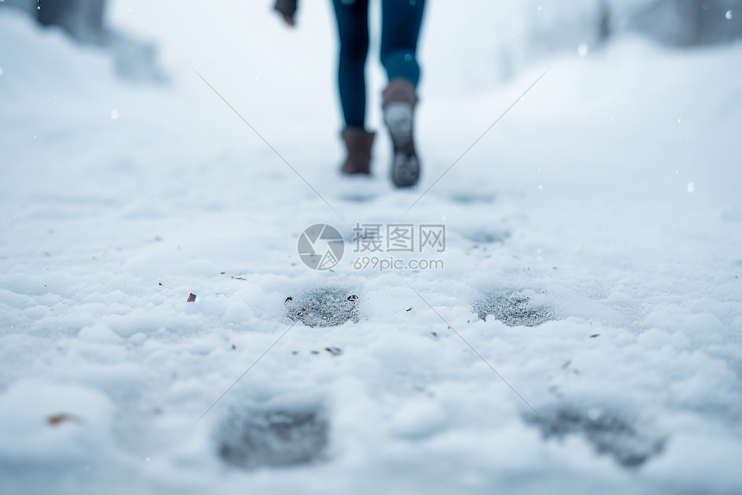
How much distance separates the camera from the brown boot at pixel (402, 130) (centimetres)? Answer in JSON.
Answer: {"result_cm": 131.5}
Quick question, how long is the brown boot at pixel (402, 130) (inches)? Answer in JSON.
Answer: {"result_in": 10.6}
